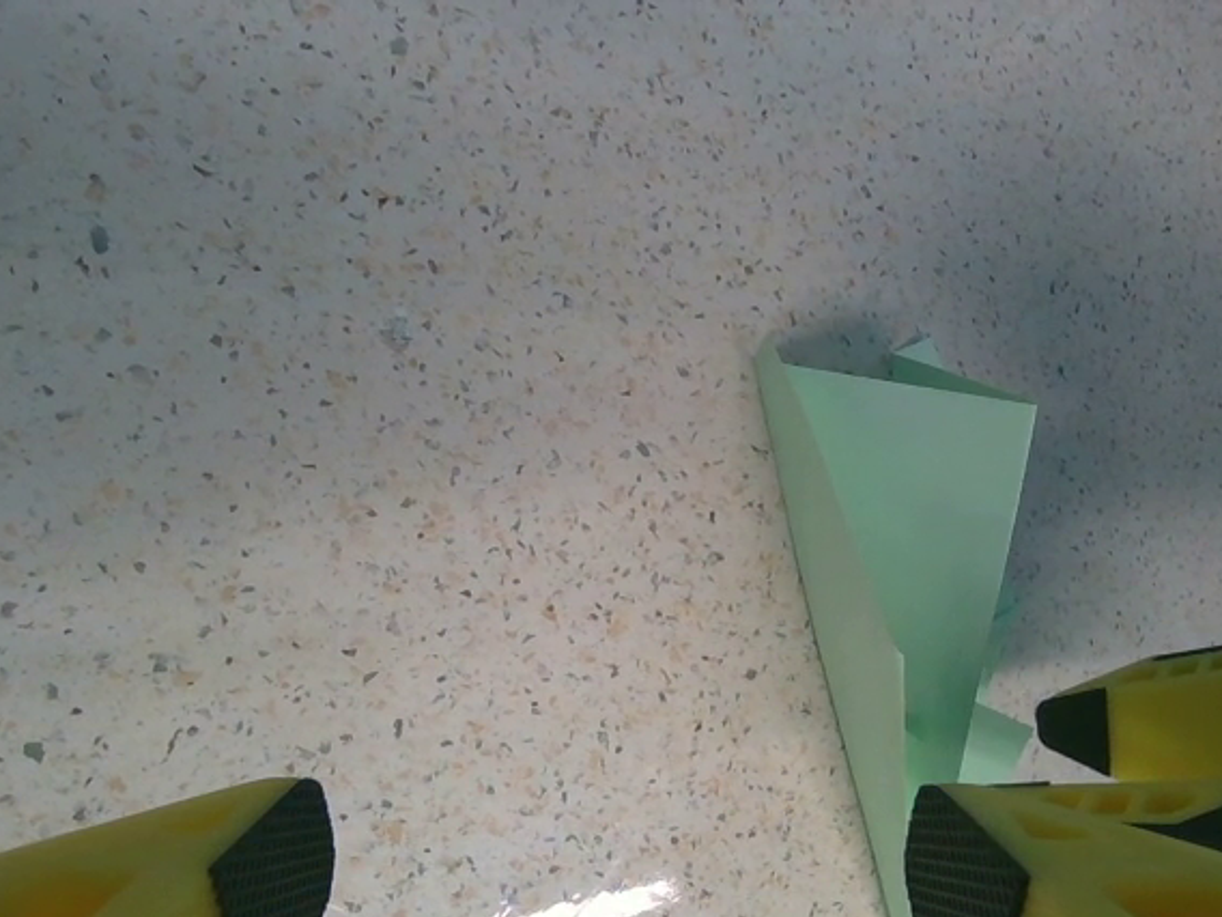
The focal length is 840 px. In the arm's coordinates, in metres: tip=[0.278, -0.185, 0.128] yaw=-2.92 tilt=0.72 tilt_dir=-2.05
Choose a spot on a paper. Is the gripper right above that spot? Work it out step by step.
Paper: at (881, 528)
Going straight down, the gripper lands at: (371, 686)
Offset right in the image: about 0.132 m
Offset up in the image: about 0.039 m
Image right, in the arm's axes = (cos(yaw), sin(yaw)) = (cos(-2.92), sin(-2.92)) = (-0.976, -0.220)
Image up, in the arm's axes = (-sin(yaw), cos(yaw)) = (0.220, -0.976)
Move = offset right * image right + offset up * image up = 0.132 * (-0.976, -0.220) + 0.039 * (0.220, -0.976) = (-0.120, -0.067) m
New position = tip + move = (0.278, -0.185) + (-0.120, -0.067) = (0.158, -0.252) m
Length of the move = sqrt((-0.120)^2 + (-0.067)^2) = 0.137 m
Lined up (within 0.02 m)? 0.137 >= 0.02, so no
